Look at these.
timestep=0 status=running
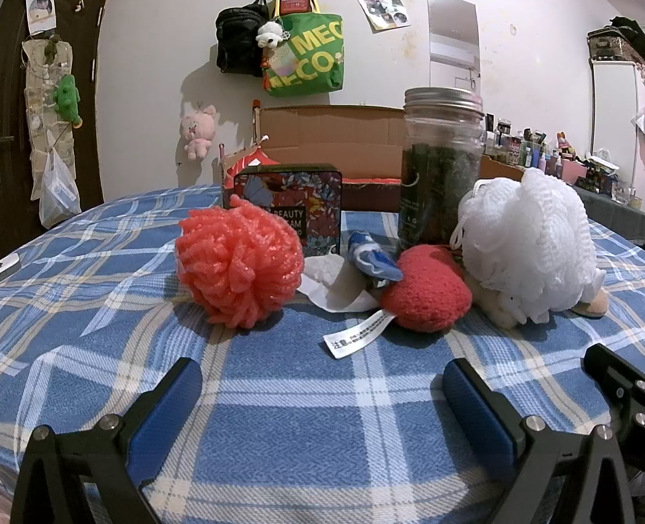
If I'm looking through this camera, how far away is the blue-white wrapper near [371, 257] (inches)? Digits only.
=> 5.2
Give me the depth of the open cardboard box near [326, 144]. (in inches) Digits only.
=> 19.9
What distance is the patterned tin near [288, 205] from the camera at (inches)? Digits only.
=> 7.2
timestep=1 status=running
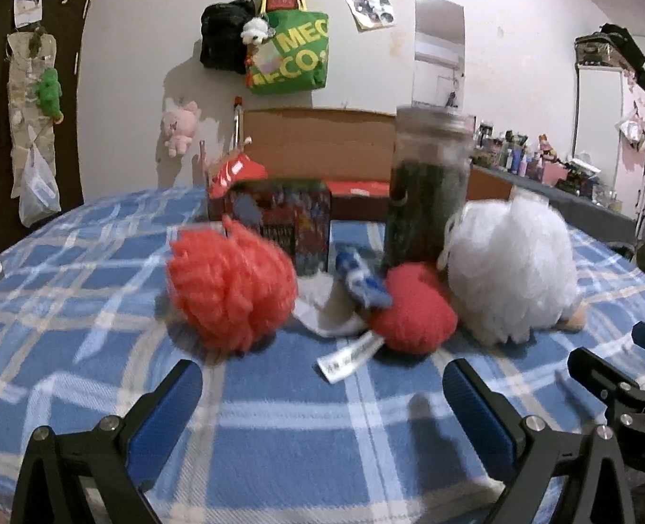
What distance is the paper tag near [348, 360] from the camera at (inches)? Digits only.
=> 5.3
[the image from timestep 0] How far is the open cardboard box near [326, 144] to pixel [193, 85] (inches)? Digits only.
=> 43.0
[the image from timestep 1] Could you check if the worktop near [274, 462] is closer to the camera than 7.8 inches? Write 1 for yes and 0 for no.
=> 1
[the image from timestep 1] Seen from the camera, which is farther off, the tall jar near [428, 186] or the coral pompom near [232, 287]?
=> tall jar
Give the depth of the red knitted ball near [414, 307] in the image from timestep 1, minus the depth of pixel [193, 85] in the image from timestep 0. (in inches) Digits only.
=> -38.8
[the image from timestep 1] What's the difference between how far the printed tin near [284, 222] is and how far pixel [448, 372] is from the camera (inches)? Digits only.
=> 3.3
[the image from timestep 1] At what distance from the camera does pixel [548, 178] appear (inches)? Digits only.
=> 45.4
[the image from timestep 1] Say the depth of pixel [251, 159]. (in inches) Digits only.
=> 19.6
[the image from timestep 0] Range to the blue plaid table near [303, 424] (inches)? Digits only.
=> 3.5
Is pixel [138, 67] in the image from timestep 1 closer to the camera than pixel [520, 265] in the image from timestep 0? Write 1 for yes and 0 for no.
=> 0
